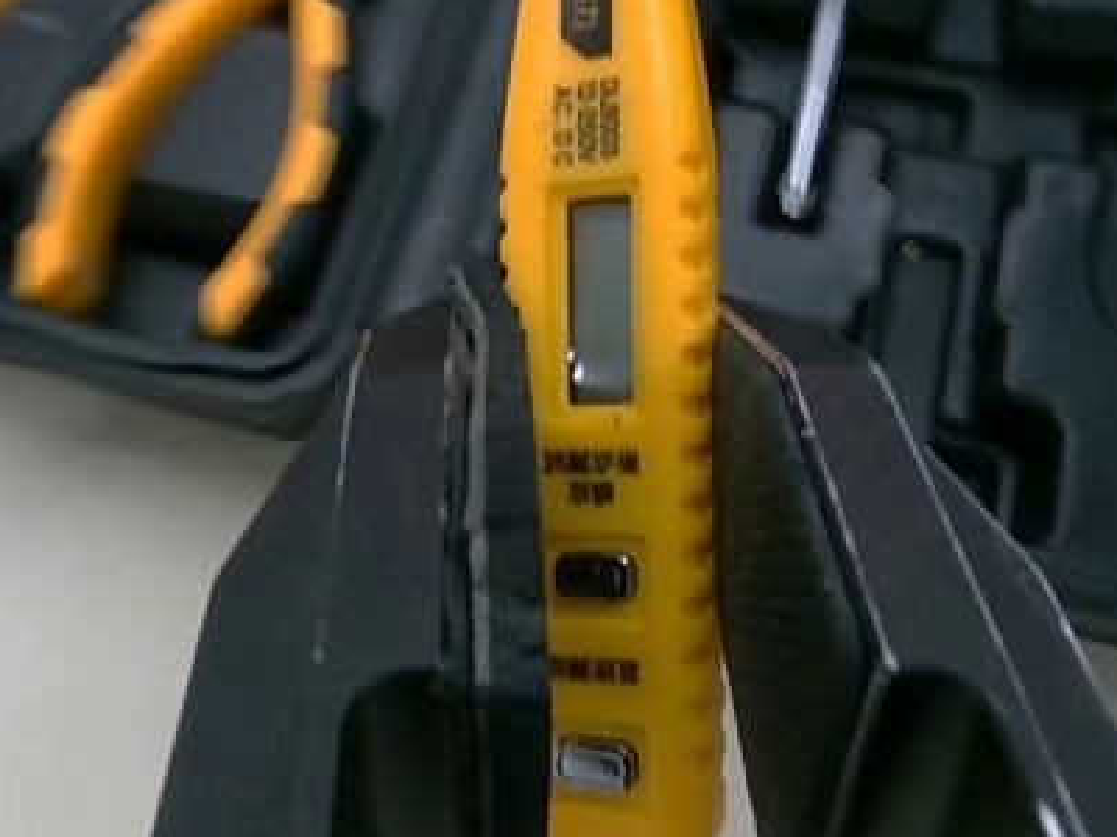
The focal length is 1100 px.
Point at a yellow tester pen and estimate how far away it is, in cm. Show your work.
Location: (610, 241)
Endpoints: (509, 288), (716, 286)
Size in the image = √((716 − 509)² + (288 − 286)²) = 207 px
Real size ≈ 1.7 cm
Distance from the camera = focal length × real size ÷ size in the image = 1100 × 1.7 ÷ 207 = 9.0 cm
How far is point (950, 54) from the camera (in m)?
0.202
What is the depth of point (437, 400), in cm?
7.1
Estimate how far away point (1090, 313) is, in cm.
17.4
